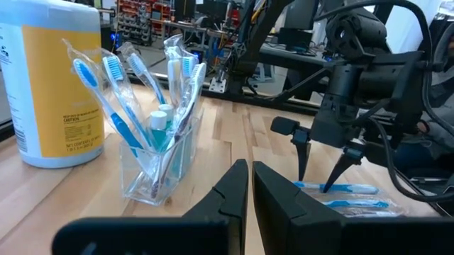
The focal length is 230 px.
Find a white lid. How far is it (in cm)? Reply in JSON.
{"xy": [158, 120], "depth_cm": 33.3}
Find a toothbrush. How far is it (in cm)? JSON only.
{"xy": [358, 188], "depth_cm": 42.9}
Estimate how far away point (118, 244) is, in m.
0.036
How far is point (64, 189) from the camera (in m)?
0.312
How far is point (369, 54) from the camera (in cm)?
33.4
